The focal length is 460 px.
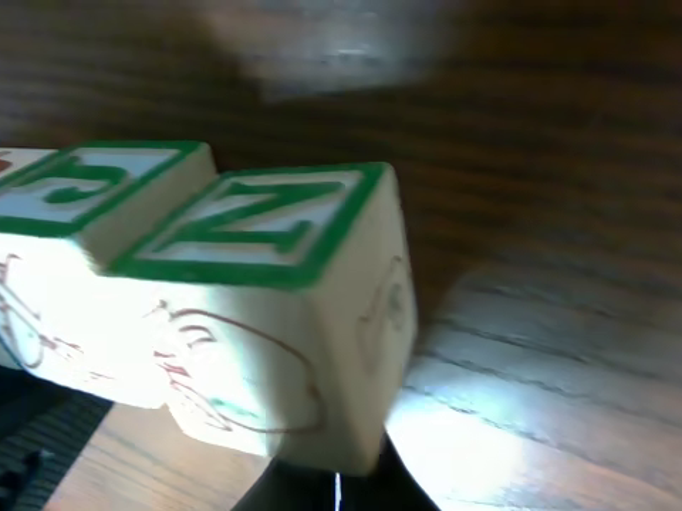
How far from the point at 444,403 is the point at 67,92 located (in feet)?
0.283

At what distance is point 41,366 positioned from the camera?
7.1cm

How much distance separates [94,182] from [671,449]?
0.098 meters

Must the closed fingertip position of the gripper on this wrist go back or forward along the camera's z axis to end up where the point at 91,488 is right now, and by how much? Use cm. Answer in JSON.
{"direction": "forward", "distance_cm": 10.1}

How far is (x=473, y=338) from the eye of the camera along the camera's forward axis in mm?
76

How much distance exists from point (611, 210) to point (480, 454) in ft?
0.188

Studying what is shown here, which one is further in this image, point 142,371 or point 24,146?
point 24,146

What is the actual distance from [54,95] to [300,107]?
0.150ft

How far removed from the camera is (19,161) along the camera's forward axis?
0.078 metres

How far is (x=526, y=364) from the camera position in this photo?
0.075m

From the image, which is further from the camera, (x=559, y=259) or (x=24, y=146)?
(x=24, y=146)

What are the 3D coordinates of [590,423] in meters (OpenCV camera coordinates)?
(0.042, 0.028, 0.078)

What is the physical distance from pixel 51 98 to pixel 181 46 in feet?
0.100

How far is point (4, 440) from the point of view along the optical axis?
0.078 m

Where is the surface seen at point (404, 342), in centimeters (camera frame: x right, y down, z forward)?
(1.0, 1.3, 7.1)

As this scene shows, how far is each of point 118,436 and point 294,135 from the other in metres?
0.133

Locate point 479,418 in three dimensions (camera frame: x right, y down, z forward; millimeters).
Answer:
(26, 30, 86)

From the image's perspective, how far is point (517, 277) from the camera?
0.067m

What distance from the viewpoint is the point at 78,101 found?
2.97 inches

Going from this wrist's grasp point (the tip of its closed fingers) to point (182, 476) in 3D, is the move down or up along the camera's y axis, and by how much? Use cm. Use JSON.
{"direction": "down", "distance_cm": 3.8}

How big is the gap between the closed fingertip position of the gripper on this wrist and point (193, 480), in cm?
8.1

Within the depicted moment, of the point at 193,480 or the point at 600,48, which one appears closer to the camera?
the point at 600,48

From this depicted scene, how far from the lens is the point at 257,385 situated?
5.4 cm

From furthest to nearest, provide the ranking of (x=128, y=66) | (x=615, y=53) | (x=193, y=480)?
(x=193, y=480) → (x=128, y=66) → (x=615, y=53)

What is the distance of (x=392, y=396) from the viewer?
0.067 meters

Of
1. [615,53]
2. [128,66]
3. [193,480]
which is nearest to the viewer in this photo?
[615,53]

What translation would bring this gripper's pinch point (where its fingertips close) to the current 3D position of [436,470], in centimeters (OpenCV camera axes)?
(2.3, 1.2, 0.5)
